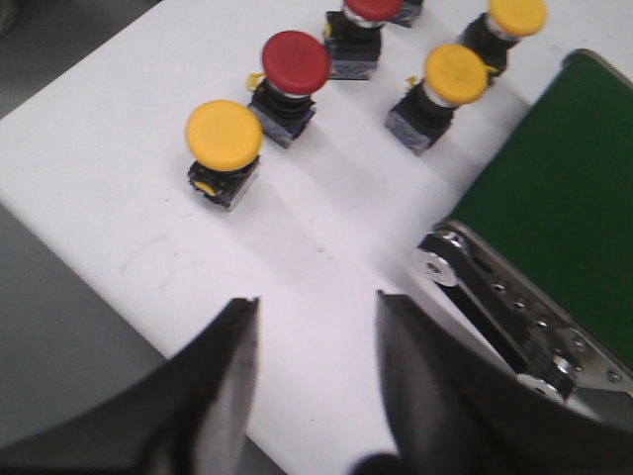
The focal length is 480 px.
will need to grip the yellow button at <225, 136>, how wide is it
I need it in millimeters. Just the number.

37

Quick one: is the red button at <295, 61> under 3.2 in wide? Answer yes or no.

Yes.

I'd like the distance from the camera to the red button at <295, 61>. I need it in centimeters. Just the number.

26.3

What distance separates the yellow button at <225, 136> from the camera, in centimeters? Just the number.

24.4

